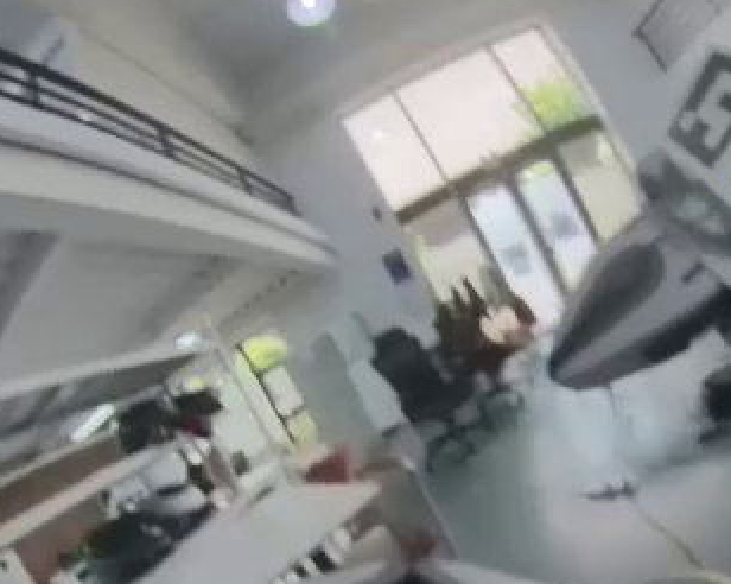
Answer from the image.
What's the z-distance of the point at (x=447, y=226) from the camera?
424.6cm
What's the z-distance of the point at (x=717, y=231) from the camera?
13.9cm
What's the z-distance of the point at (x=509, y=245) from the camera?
412.3cm
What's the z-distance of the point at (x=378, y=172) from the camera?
438.1cm
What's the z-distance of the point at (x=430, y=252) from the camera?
424.8cm
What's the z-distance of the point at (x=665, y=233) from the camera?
17.1cm
